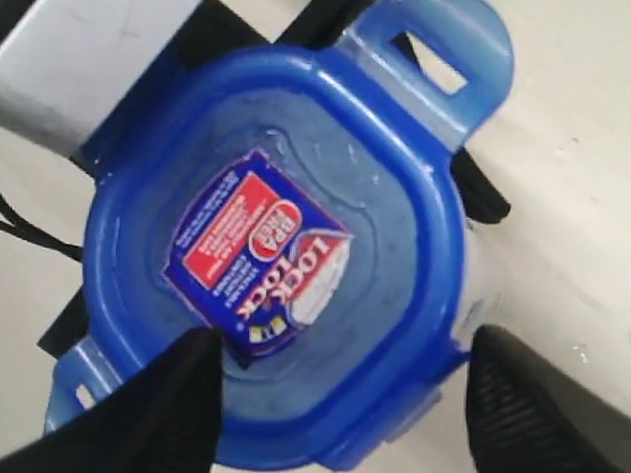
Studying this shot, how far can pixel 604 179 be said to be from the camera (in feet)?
0.86

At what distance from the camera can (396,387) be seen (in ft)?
0.38

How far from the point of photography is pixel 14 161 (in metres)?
0.39

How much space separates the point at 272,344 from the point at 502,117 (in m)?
0.20

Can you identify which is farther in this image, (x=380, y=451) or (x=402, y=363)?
(x=380, y=451)

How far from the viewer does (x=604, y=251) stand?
0.26 m

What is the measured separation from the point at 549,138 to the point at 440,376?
18.9 centimetres

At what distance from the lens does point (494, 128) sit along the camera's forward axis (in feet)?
0.92

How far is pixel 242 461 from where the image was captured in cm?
12.2

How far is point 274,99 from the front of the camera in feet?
0.42

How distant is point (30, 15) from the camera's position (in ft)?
0.36

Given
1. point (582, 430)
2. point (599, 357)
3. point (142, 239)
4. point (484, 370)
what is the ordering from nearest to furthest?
point (582, 430)
point (484, 370)
point (142, 239)
point (599, 357)

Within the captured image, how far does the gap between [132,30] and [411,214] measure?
6.4 cm

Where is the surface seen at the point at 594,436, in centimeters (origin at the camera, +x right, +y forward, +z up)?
(3.5, 7.7, -2.5)

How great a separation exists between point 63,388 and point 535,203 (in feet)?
0.69

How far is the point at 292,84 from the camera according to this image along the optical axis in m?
0.13

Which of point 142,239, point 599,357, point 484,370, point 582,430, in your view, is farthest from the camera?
point 599,357

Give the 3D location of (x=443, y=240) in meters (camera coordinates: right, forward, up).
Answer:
(0.024, 0.113, -0.001)

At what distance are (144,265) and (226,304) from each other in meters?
0.02

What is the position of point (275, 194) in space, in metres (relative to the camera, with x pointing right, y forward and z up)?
(-0.008, 0.127, 0.009)

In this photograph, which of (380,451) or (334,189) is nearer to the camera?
(334,189)

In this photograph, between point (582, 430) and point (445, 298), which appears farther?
point (445, 298)

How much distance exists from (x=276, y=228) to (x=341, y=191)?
0.052 feet
